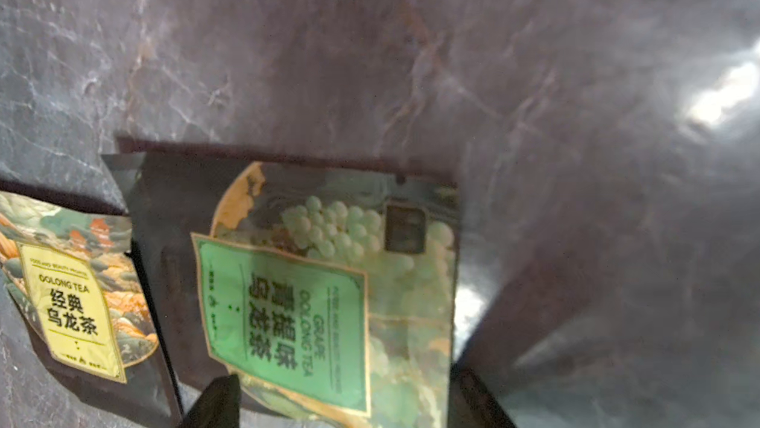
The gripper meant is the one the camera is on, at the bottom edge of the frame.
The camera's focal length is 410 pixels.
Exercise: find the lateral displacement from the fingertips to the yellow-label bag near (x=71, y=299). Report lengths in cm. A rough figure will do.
9 cm left, roughly.

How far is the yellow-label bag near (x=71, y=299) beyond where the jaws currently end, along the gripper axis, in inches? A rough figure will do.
About 2 in.

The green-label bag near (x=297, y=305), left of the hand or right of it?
It's left for the green-label bag near (x=297, y=305).

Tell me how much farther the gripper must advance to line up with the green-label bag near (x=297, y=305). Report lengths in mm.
Something like 13 mm.

